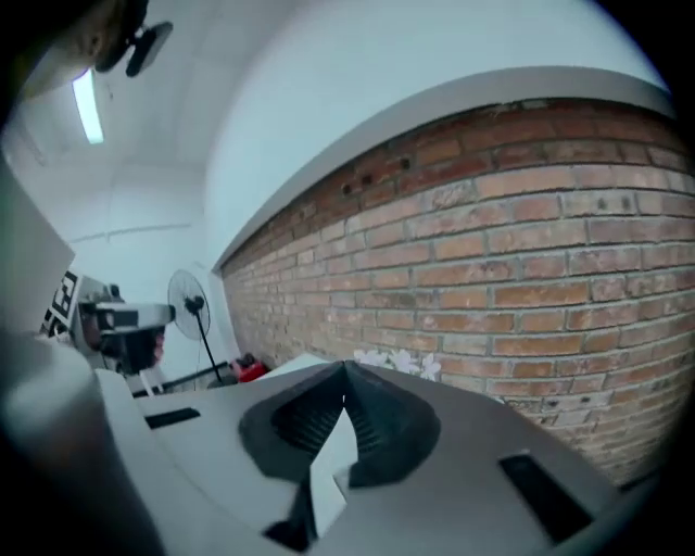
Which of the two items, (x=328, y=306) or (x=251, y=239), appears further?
(x=251, y=239)

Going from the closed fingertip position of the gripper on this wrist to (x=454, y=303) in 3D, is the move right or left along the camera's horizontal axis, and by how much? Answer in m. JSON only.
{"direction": "right", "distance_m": 0.258}

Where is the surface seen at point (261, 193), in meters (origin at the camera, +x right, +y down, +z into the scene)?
(-0.345, -0.344, 0.575)

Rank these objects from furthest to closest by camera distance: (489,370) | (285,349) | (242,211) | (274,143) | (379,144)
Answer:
(285,349) → (242,211) → (274,143) → (379,144) → (489,370)

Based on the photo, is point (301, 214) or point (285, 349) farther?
point (285, 349)

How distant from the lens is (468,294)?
32.0cm

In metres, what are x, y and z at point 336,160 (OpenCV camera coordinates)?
(-0.030, -0.329, 0.395)

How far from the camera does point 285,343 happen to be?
3.014 feet

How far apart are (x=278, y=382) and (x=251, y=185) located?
0.837 metres

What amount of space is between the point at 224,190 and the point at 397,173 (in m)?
1.274

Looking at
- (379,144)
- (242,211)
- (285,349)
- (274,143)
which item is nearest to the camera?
(379,144)

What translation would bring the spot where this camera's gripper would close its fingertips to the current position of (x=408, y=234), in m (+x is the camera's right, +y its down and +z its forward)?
(0.161, -0.166, 0.283)

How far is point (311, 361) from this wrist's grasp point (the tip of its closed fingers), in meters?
0.684

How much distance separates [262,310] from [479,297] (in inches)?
46.68

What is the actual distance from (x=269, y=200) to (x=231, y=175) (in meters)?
0.644

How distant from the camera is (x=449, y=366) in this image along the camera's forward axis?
1.184 feet

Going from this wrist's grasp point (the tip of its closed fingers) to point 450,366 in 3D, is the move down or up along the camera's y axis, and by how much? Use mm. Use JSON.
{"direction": "down", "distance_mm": 175}

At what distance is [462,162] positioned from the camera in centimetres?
27.6

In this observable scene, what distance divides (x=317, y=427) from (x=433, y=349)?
0.408m

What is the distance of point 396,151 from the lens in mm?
362

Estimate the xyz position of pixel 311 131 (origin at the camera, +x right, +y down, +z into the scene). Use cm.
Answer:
(-9.8, -40.2, 35.5)

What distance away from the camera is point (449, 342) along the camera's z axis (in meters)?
0.358

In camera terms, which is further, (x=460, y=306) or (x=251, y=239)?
(x=251, y=239)

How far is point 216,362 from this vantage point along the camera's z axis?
179.6cm

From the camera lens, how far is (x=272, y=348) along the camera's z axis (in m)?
1.080

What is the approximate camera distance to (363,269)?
0.493 meters

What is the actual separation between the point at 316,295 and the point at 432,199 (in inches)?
20.45
